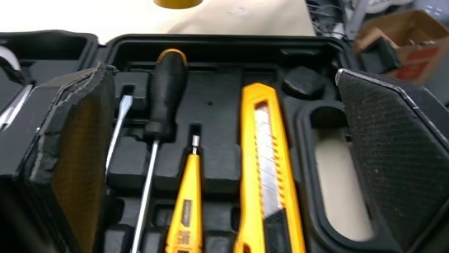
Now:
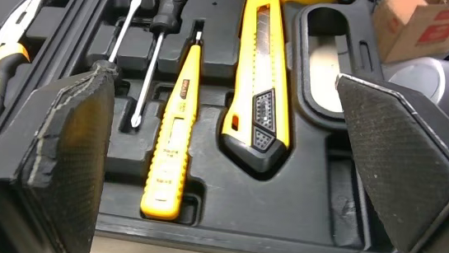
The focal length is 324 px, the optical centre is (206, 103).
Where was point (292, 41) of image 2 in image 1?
[297, 146]
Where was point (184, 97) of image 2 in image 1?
[186, 224]
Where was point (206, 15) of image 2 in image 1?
[202, 118]
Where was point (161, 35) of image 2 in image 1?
[156, 143]
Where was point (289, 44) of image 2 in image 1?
[294, 150]
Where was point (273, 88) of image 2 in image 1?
[283, 208]
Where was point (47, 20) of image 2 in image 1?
hidden
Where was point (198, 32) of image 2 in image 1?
[195, 137]
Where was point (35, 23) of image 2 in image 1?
hidden
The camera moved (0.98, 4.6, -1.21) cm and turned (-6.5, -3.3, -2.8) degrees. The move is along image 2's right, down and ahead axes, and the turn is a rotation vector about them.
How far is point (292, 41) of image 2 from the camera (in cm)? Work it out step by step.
Match in image 1: (297, 146)
Lens distortion: small
With the camera's turn undone = (297, 146) rotated by (6.5, 3.3, 2.8) degrees = (315, 114)
Parallax in y = 114 - 41 = 73 px
Pixels from centre = 114 - 103 = 11 px
Depth = (focal length * move down - pixels from centre * move ahead) / parallax = (324 * 4.6 - 11 * (-1.21)) / 73 = (1490.4 - (-13.31)) / 73 = 1503.71 / 73 = 20.6 cm
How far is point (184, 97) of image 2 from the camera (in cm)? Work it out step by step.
Match in image 1: (186, 224)
Lens distortion: small
With the camera's turn undone = (186, 224) rotated by (6.5, 3.3, 2.8) degrees = (200, 183)
Parallax in y = 183 - 97 = 86 px
Pixels from centre = 183 - 103 = 80 px
Depth = (focal length * move down - pixels from centre * move ahead) / parallax = (324 * 4.6 - 80 * (-1.21)) / 86 = (1490.4 - (-96.8)) / 86 = 1587.2 / 86 = 18.5 cm
